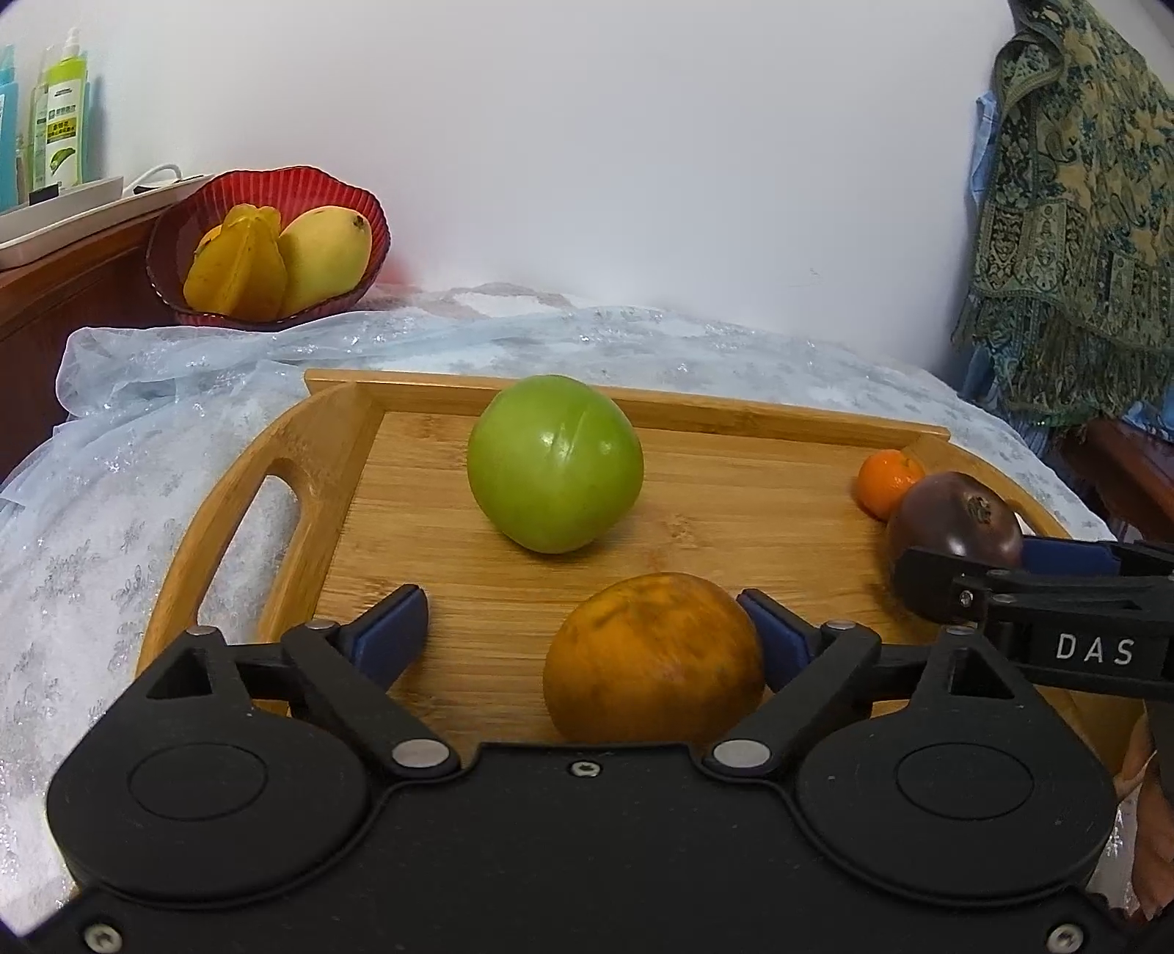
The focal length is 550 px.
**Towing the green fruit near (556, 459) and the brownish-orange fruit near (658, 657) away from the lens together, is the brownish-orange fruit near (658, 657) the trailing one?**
Yes

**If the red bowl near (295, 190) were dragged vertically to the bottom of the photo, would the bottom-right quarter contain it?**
No

